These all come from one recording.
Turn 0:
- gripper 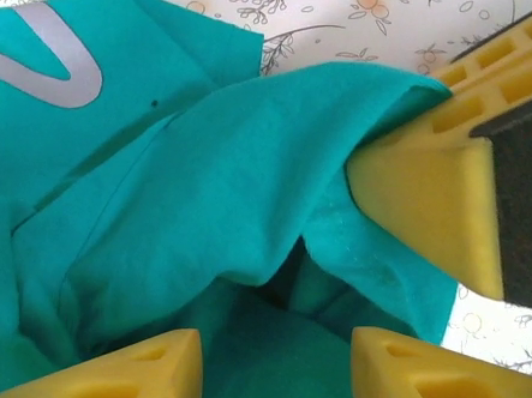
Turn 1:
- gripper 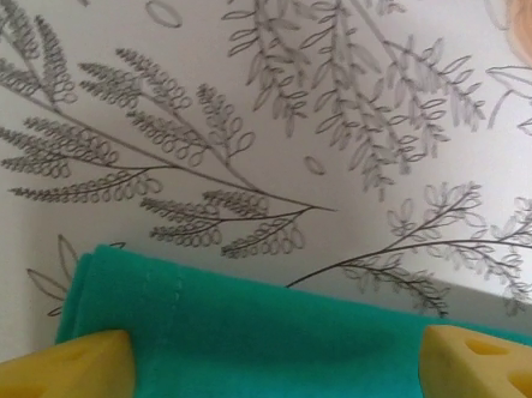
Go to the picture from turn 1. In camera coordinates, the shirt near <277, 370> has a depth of 107 millimeters.
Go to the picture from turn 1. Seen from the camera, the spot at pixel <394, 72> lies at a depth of 112 millimeters.
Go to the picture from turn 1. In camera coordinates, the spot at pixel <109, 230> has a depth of 100 millimeters.
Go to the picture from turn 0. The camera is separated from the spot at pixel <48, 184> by 175 millimeters.
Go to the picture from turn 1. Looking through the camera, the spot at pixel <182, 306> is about 100 millimeters away.
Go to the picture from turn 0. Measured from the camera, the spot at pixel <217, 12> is 235 millimeters away.
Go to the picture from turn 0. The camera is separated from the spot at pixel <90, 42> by 187 millimeters.
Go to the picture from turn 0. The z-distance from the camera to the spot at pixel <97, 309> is 141 millimeters.
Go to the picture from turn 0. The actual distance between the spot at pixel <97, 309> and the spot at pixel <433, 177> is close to 105 millimeters.
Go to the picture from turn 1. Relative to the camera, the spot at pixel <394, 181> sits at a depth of 115 millimeters.
